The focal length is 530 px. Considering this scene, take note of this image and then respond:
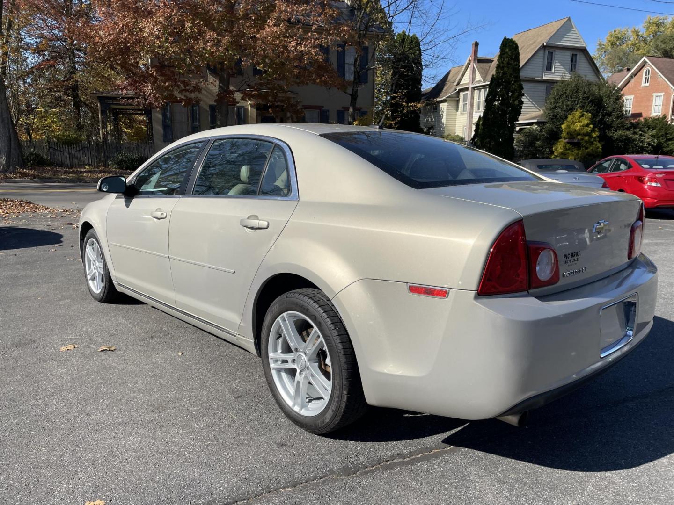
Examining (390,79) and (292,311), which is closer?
(292,311)

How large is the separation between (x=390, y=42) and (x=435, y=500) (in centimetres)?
2724

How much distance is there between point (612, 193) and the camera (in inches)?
111

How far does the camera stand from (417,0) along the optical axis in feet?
77.8

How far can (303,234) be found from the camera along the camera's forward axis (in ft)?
8.99

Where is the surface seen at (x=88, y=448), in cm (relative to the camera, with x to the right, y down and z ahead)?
(-124, 98, 265)

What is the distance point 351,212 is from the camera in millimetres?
2588

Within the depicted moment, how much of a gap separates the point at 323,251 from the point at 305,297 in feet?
0.84

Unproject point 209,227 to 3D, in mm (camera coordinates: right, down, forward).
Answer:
(-803, -161, 3334)

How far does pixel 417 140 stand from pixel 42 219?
31.4ft

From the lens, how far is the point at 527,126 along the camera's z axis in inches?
1379

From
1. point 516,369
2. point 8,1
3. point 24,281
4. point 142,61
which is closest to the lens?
point 516,369

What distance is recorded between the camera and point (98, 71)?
90.5 ft

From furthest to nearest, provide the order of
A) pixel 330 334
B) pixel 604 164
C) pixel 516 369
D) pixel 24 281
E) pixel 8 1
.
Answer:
pixel 8 1
pixel 604 164
pixel 24 281
pixel 330 334
pixel 516 369

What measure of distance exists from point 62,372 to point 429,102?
4446 cm

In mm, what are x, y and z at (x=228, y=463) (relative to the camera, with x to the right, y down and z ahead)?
(-524, 1015, 2549)

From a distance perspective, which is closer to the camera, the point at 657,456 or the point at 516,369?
the point at 516,369

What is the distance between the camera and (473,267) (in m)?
2.13

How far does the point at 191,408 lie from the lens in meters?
3.08

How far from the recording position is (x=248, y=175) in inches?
131

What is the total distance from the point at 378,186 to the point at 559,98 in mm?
30156

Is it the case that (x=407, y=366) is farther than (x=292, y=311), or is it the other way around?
(x=292, y=311)

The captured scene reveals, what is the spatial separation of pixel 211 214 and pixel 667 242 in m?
8.12
